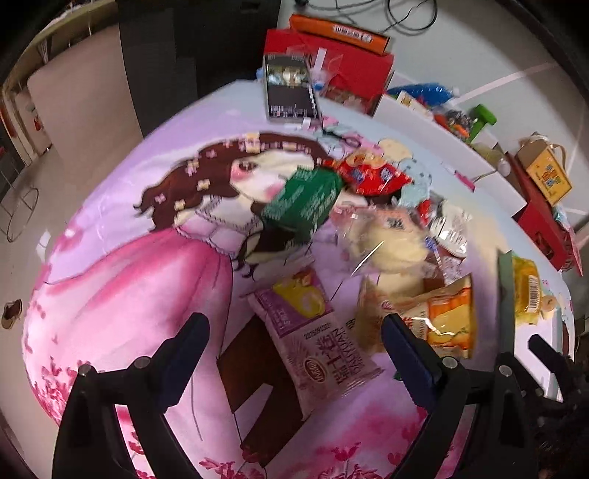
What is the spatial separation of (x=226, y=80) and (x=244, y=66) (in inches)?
2.62

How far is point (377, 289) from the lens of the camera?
0.545 feet

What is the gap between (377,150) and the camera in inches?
11.15

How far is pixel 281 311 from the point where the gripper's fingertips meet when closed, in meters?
0.015

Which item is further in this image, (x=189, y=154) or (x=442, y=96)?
(x=442, y=96)

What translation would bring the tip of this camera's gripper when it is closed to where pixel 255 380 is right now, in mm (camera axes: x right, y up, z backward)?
(-27, -57, -15)

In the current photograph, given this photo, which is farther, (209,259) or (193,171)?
(193,171)

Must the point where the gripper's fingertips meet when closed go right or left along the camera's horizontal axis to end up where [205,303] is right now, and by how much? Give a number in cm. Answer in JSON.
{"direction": "left", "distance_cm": 6.8}

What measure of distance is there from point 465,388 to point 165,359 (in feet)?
0.359

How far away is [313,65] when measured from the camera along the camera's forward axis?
1.308 feet

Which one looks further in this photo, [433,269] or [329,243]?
[329,243]

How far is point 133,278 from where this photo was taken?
156 mm

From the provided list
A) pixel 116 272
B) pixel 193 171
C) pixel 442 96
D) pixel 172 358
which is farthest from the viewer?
pixel 442 96

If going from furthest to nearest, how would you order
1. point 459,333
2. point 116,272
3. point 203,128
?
point 203,128, point 116,272, point 459,333

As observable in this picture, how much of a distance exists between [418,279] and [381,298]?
2.91 inches

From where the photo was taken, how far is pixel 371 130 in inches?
12.09

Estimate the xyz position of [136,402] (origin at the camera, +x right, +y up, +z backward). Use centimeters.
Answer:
(-4.9, -4.7, -4.6)

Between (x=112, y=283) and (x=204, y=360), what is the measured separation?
0.346ft

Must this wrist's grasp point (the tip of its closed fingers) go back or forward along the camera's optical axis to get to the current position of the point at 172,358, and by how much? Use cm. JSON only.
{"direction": "back", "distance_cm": 6.0}

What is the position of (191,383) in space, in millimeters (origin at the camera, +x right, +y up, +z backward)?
(-76, -96, -136)

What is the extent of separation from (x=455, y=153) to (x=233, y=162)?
16.16 inches

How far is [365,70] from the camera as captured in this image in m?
0.369

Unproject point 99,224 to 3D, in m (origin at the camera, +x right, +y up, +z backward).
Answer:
(-0.200, 0.030, -0.169)

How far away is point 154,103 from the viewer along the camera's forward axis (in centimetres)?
43.5

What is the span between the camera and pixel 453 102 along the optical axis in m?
0.444

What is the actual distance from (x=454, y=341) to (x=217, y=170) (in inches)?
10.32

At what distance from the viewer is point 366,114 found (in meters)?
0.412
